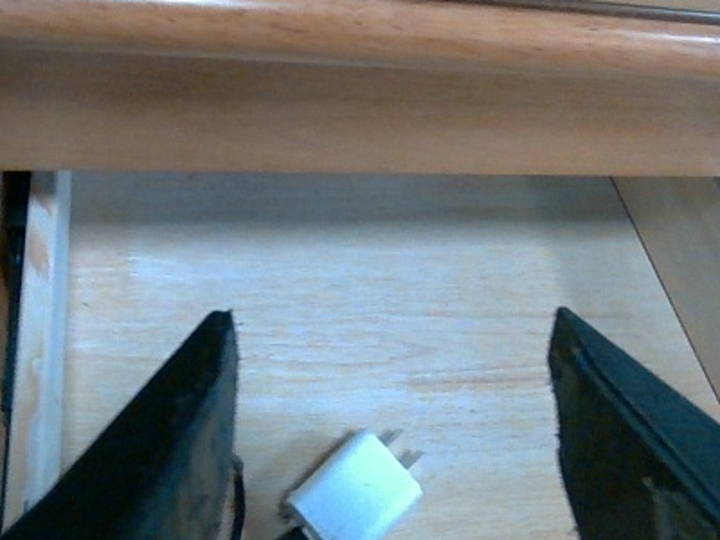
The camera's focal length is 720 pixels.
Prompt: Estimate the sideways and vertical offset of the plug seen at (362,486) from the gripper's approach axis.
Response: 1.2 cm to the right, 18.3 cm down.

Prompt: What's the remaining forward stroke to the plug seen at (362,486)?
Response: About 12.0 cm.

